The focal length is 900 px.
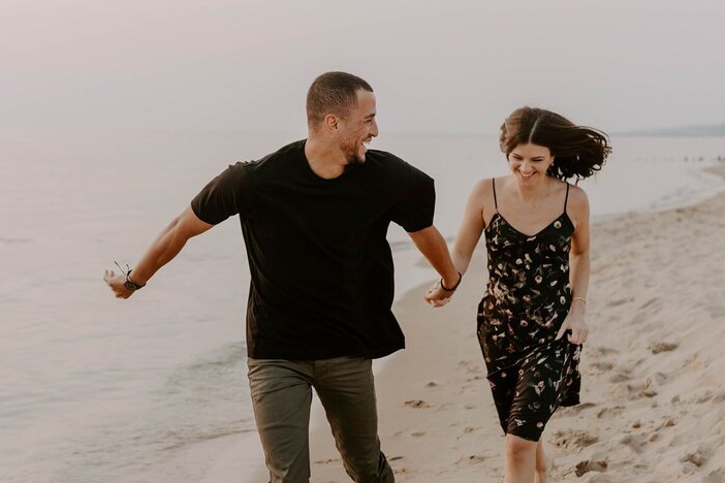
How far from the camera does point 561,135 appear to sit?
4.12 metres

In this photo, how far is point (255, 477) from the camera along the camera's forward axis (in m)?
6.30

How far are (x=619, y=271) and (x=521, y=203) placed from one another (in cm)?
892

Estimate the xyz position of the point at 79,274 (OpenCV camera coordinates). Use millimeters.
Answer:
(-5544, 637, 17511)

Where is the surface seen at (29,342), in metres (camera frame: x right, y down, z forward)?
(-4.16, 1.26, 11.13)

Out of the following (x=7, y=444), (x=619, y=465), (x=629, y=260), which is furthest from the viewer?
(x=629, y=260)

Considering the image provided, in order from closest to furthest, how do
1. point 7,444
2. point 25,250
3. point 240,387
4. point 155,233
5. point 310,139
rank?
point 310,139 < point 7,444 < point 240,387 < point 25,250 < point 155,233

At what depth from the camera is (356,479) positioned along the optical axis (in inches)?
150

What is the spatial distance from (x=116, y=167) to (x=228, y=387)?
6171 cm

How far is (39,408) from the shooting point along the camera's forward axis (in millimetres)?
8251

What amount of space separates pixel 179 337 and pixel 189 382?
228 centimetres

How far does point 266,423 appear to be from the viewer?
3.42 m

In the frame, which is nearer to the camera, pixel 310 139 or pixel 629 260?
pixel 310 139

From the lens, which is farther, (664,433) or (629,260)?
(629,260)

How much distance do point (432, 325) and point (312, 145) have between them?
26.4 ft

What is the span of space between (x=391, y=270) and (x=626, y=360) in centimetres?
450

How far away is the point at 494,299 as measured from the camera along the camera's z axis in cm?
420

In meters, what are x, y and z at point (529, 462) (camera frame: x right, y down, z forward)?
(0.72, 0.96, 3.87)

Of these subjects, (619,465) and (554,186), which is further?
(619,465)

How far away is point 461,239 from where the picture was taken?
14.1 ft

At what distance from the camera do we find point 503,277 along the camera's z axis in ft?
13.7

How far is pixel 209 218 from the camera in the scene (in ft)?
11.5

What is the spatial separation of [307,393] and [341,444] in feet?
1.11
